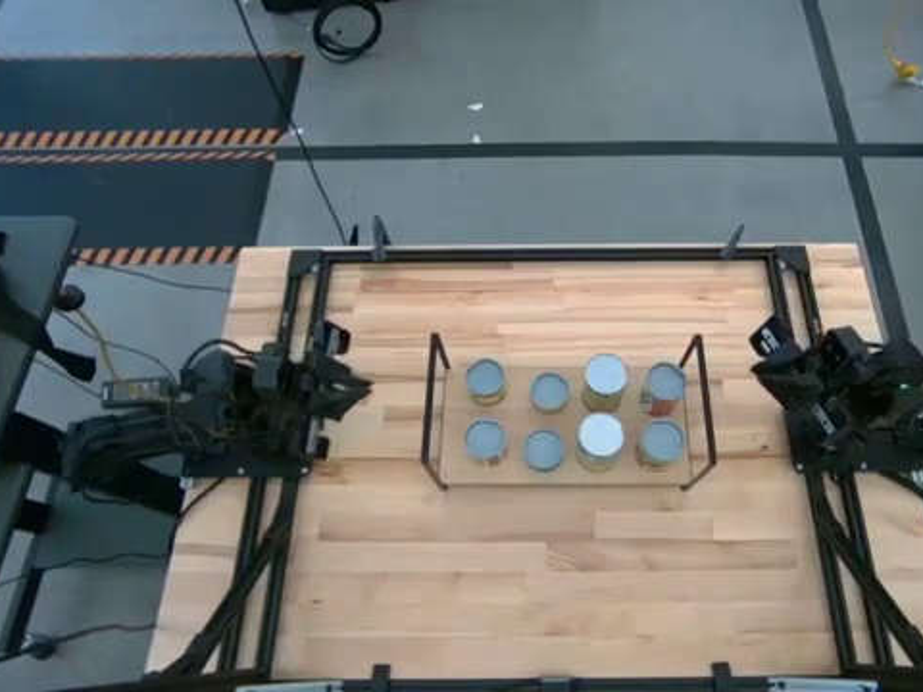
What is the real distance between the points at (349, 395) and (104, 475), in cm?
43.8
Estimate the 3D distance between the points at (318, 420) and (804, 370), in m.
0.634
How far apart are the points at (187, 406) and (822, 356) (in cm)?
86.5
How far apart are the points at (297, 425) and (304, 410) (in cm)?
2.5
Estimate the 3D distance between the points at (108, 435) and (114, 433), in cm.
0.8
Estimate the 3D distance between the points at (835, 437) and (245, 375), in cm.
74.4
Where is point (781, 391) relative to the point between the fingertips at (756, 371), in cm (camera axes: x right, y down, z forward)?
3.5, 2.4, 1.2
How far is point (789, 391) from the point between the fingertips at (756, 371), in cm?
5.6
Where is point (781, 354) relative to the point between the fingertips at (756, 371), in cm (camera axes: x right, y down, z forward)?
4.3, -2.1, 3.1
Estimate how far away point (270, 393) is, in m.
0.760
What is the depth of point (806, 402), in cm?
76.0
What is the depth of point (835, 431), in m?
0.733
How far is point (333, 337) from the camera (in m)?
0.837
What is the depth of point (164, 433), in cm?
85.3
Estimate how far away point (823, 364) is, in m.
0.792
